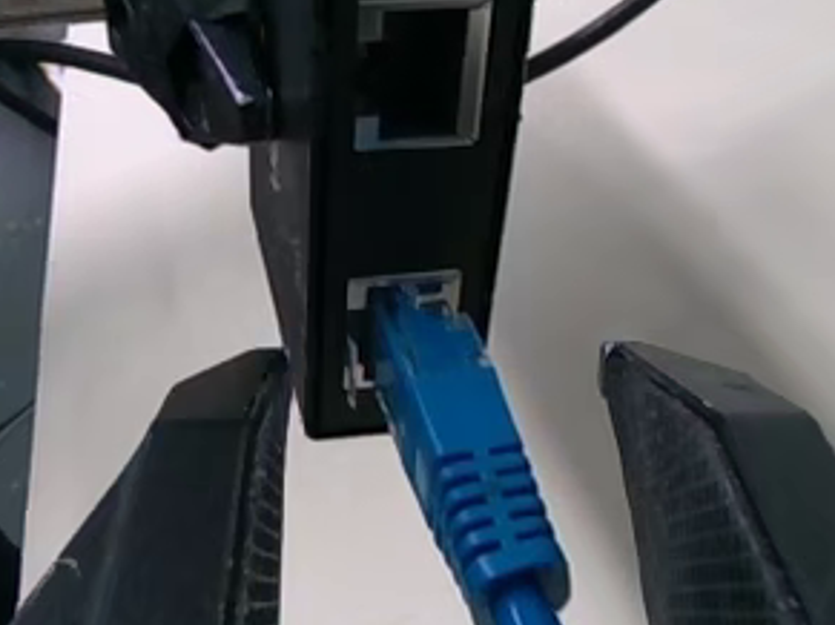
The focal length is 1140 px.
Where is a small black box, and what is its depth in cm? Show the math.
Location: (388, 113)
Edges: (279, 107), (517, 100)
Apparent span = sqrt((517 - 279)^2 + (107 - 100)^2) = 238 px
Physical span: about 2.4 cm
Depth = focal length * physical span / apparent span = 1140 * 2.4 / 238 = 11.5 cm
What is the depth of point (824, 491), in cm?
6.9
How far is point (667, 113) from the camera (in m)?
0.317
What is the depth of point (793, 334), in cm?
25.0
